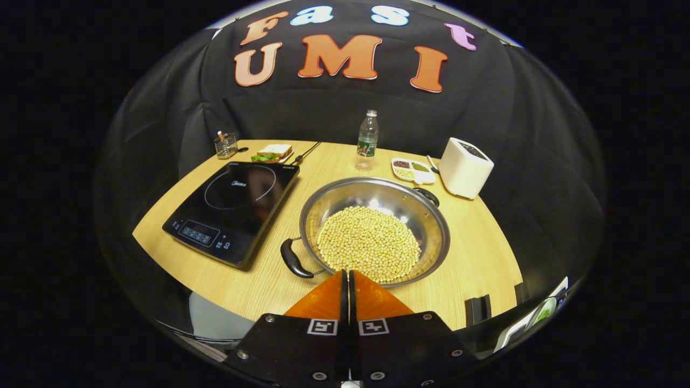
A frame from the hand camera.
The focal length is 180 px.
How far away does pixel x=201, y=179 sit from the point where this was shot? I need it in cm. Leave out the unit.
46
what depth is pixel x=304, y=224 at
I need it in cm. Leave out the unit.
27
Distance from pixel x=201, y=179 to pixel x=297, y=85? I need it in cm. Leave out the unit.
62
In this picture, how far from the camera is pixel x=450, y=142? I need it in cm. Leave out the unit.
53
